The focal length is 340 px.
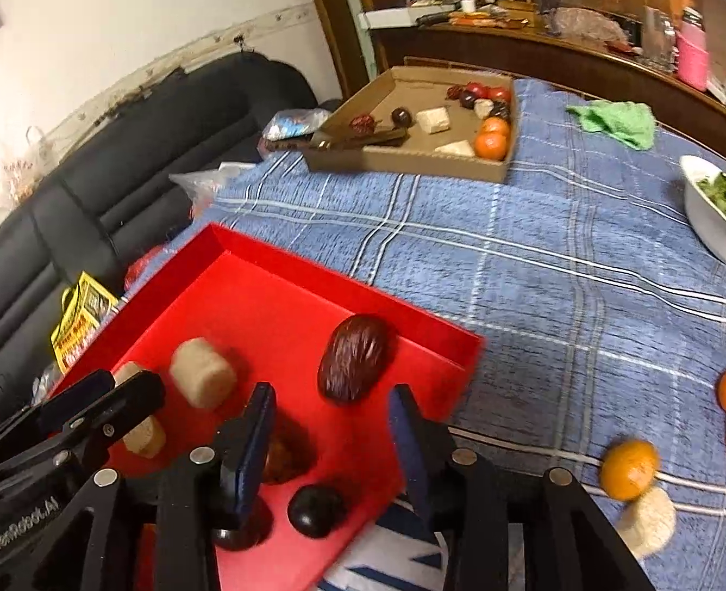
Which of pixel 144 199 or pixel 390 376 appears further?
pixel 144 199

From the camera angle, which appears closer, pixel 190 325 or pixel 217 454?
pixel 217 454

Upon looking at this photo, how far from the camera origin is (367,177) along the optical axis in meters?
0.296

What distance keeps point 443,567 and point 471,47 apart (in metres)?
0.967

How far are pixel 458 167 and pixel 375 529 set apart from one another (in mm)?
267

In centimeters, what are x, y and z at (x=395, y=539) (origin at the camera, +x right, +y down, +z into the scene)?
(1.9, 11.5, 12.8)

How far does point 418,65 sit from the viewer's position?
2.760ft

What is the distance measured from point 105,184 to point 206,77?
48.6 centimetres

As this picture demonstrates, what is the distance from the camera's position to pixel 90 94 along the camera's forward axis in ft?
2.313

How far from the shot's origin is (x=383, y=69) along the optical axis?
980 millimetres

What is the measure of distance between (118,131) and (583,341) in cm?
118.9

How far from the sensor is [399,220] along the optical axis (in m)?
0.275

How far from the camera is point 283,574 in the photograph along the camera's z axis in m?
0.118

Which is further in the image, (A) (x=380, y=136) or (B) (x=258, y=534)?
(A) (x=380, y=136)

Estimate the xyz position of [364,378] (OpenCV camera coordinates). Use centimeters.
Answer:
(0.1, 4.2, 16.4)

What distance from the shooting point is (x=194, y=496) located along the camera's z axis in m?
0.056

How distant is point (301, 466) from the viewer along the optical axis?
0.156 meters
